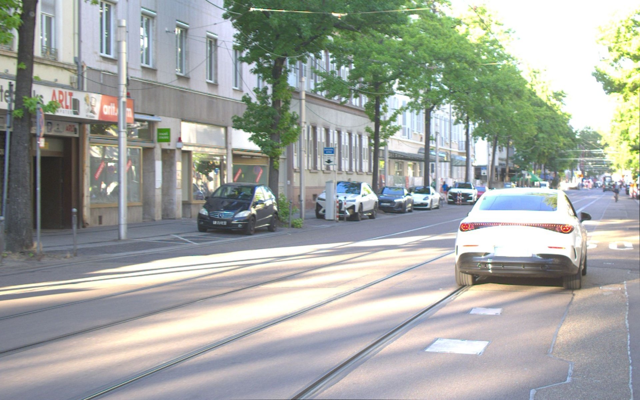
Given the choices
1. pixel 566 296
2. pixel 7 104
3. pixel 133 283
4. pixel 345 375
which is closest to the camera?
pixel 345 375

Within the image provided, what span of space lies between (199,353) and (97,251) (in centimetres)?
1607

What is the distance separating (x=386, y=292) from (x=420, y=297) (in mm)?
750

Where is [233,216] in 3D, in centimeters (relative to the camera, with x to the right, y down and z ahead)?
(-264, 64, 3580)

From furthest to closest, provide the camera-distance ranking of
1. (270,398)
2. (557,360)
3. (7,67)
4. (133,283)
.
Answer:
(7,67) → (133,283) → (557,360) → (270,398)

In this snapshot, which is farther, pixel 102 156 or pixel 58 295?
pixel 102 156

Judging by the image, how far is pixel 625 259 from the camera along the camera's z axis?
23.7 meters

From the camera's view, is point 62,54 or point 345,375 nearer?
point 345,375

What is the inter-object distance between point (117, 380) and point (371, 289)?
27.2 ft

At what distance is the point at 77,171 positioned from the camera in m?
34.9

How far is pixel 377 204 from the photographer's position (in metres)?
51.0

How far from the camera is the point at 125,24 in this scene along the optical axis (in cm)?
3803

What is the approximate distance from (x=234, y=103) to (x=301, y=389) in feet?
132

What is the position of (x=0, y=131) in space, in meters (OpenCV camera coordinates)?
(-8.45, -1.69, 30.42)

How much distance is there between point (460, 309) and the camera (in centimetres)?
1403

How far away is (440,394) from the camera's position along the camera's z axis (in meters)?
8.39

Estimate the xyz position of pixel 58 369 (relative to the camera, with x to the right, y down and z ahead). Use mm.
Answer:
(-2091, 1393, 9210)

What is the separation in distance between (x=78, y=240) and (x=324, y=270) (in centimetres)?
1044

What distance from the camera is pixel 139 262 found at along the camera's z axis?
2278 centimetres

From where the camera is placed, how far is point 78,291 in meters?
16.3

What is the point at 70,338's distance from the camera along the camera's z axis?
11370 mm

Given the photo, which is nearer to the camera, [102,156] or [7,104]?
[7,104]

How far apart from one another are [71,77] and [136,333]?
2368 cm
